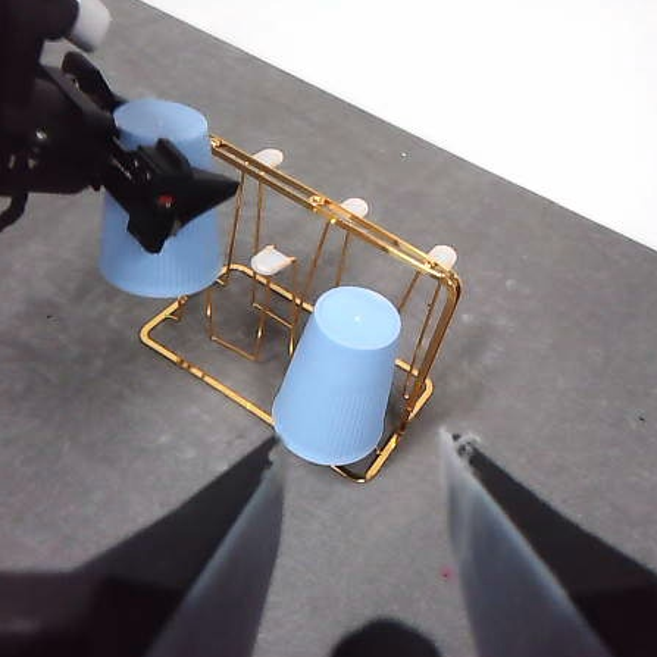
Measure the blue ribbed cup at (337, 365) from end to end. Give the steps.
True span ≈ 12.5 cm
Edge pixels: (319, 463), (352, 287)
Apparent span = √((352 - 319)² + (463 - 287)²) = 179 px
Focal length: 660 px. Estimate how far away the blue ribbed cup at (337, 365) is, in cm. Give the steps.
Depth = focal length · true span / apparent span = 660 · 12.5 / 179 = 46.1 cm
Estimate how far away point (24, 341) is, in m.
0.514
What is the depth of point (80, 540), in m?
0.424
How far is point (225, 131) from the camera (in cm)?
77.0
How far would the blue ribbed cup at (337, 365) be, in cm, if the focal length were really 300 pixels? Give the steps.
Depth = focal length · true span / apparent span = 300 · 12.5 / 179 = 20.9 cm
